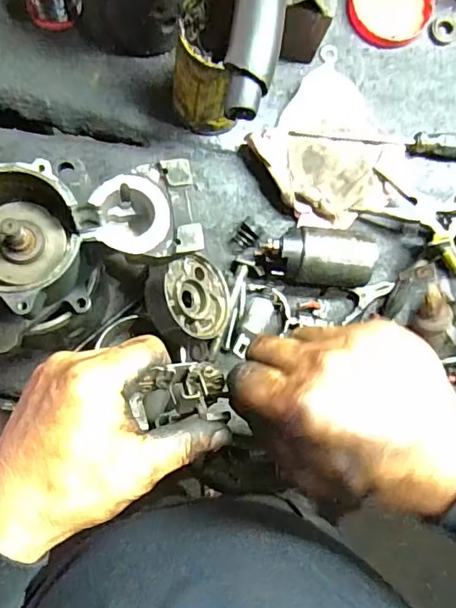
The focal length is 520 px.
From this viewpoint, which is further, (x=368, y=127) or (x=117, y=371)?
(x=368, y=127)

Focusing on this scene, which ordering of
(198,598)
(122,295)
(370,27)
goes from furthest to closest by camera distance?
(370,27) → (122,295) → (198,598)

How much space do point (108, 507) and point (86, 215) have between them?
0.208 meters

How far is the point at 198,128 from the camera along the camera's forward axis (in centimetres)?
54.1

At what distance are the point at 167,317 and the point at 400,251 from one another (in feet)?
0.872

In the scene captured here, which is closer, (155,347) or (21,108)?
(155,347)

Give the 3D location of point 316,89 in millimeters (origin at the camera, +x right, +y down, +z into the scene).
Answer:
(90, -217, 558)

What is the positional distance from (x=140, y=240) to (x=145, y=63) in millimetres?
267

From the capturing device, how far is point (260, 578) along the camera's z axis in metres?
0.265

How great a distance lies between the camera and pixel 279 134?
1.788 feet

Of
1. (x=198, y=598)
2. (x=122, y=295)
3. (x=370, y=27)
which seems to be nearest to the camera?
(x=198, y=598)

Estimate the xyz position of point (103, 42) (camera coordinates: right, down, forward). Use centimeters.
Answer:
(-12.4, -25.8, 53.9)

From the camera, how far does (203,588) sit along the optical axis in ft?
0.838

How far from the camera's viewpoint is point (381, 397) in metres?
0.277

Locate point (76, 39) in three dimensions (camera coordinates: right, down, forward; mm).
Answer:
(-152, -262, 540)

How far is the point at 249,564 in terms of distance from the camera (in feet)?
0.899

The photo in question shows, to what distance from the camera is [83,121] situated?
0.534 meters

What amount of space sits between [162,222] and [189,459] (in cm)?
16.2

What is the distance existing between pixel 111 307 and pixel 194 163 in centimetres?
16.9

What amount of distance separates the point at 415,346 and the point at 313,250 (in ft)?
0.727

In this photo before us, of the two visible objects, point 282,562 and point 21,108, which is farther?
point 21,108

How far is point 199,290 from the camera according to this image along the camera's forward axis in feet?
1.604

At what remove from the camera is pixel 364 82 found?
576 millimetres
